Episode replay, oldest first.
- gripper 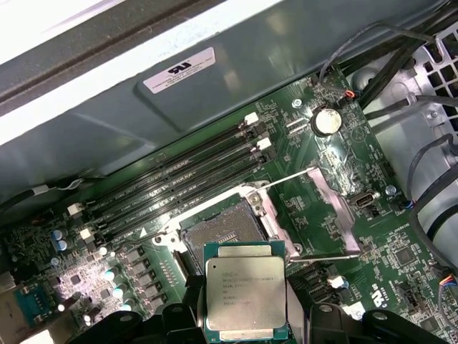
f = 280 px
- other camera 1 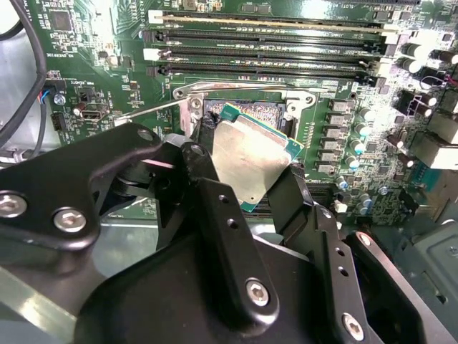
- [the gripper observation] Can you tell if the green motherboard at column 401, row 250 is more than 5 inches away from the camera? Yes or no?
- Yes.
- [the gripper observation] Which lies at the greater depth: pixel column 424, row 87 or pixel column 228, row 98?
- Pixel column 424, row 87.
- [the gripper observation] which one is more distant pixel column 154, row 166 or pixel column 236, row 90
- Pixel column 154, row 166.
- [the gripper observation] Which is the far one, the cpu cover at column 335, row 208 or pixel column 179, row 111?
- The cpu cover at column 335, row 208.
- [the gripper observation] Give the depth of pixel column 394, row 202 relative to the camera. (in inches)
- Approx. 8.7 inches.
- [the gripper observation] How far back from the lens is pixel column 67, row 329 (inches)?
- Approx. 8.4 inches.
